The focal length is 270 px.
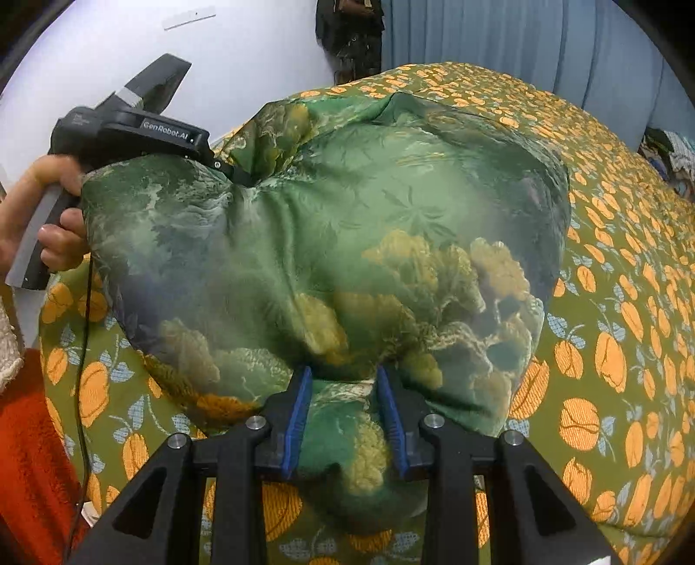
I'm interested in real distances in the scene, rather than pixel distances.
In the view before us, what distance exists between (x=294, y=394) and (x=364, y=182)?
3.73 inches

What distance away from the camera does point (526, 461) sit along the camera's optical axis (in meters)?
0.051

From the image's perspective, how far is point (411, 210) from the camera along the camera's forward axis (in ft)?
0.345

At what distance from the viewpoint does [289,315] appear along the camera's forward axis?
0.103 metres

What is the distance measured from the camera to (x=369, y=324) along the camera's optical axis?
102 millimetres

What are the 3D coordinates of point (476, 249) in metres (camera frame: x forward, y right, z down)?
(0.098, 0.055, -0.021)

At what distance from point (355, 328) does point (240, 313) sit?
0.046m

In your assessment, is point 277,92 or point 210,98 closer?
point 210,98

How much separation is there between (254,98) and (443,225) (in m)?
1.968

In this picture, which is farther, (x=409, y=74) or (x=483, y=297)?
(x=409, y=74)

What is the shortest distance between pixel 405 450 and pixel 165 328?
3.97 inches

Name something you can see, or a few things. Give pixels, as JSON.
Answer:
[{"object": "red cloth", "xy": [26, 456]}]

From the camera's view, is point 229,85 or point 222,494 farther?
point 229,85

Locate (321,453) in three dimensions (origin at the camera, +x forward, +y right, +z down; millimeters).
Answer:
(82, -7, 53)

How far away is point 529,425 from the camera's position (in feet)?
0.371

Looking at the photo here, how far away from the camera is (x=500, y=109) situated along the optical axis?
1.418ft

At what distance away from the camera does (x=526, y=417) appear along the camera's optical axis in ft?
0.381

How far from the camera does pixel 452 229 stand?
0.330ft
